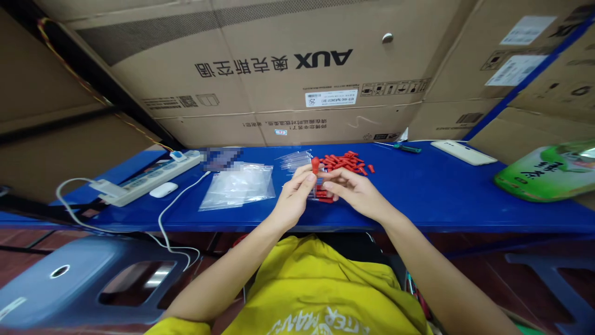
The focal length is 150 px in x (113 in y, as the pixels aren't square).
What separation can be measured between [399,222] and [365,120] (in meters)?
0.42

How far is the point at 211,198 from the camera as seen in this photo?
38.0 centimetres

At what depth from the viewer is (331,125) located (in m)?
0.51

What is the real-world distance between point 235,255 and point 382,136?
0.63 metres

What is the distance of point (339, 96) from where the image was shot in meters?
0.42

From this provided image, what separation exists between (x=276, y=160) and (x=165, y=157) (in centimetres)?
49.1

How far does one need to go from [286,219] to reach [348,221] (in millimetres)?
265

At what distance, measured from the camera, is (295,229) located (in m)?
0.44

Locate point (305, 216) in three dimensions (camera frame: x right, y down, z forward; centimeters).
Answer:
(1.2, 18.8, 44.7)

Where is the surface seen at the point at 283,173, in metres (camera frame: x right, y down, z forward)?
(-0.054, 0.017, 0.448)

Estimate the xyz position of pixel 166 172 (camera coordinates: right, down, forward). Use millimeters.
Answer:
(-418, 14, 457)

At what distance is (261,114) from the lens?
486 millimetres

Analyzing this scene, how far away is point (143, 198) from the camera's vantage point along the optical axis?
43.8cm

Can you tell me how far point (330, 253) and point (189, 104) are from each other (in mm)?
703

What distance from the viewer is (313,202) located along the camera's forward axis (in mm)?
456

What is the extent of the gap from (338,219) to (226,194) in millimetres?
327

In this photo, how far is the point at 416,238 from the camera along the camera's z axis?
0.22 m

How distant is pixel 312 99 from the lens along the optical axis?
1.415 ft
